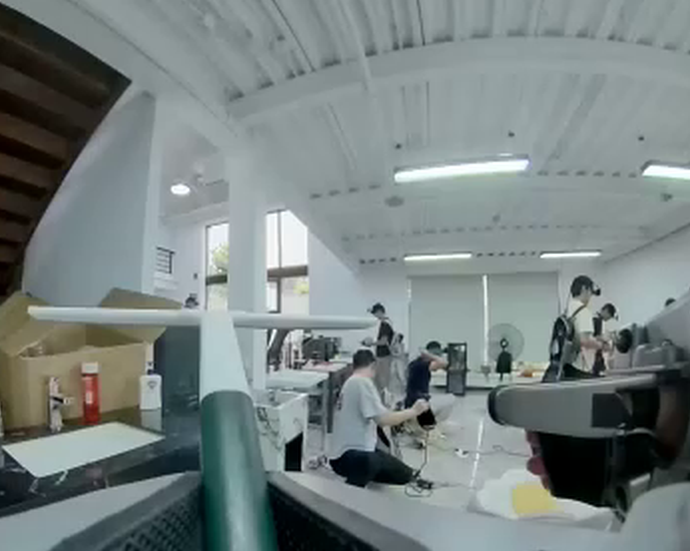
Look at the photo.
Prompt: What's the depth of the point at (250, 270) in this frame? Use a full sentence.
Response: The image puts the point at (250, 270) at a depth of 2.146 m.

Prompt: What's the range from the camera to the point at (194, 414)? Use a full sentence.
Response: The point at (194, 414) appears at a camera distance of 0.985 m.

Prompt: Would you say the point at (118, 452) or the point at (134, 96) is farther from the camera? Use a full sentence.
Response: Comparing the point at (134, 96) and the point at (118, 452), the more distant object is the point at (134, 96).

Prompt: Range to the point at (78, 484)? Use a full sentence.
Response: The point at (78, 484) appears at a camera distance of 0.335 m.

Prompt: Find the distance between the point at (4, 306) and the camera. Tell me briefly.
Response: The camera depth at the point at (4, 306) is 0.748 m.

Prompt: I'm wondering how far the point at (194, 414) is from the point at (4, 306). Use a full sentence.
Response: Going straight from the point at (4, 306) to the point at (194, 414) covers 1.012 m.

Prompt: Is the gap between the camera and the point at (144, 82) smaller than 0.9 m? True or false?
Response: False

